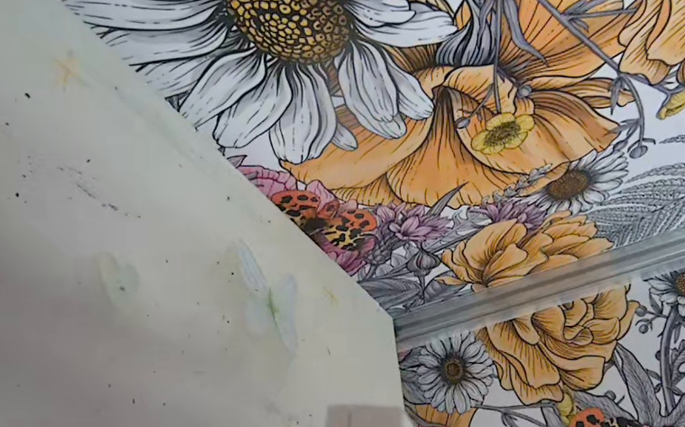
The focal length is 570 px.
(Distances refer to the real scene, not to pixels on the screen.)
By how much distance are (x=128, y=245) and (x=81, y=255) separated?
41 mm

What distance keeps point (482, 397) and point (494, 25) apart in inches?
21.50

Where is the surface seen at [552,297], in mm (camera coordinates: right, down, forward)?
(321, 120, 840)

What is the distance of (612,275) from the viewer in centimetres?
81.2

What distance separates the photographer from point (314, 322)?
612 mm

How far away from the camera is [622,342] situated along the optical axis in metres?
0.77

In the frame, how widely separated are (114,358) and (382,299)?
0.56 m

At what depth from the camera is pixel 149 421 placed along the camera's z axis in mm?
361

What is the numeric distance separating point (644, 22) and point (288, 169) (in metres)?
0.36

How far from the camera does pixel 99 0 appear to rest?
1.420ft

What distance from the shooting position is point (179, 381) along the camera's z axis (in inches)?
15.60

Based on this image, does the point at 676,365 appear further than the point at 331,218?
Yes

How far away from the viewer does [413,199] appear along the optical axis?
0.66 m

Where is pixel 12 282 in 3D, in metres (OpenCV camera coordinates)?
(-0.170, 0.034, 0.308)

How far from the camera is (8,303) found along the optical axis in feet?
0.99

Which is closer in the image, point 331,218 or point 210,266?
point 210,266

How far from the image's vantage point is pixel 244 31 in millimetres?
461

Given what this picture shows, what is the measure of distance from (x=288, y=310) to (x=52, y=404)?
0.28 metres

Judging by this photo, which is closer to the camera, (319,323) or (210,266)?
(210,266)

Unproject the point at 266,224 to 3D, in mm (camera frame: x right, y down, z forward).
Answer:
(-75, 11, 583)

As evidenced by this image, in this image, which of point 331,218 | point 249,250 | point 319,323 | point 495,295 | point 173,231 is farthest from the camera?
point 495,295

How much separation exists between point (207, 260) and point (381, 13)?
9.17 inches

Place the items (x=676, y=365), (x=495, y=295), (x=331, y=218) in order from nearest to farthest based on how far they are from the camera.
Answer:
(x=331, y=218) → (x=676, y=365) → (x=495, y=295)
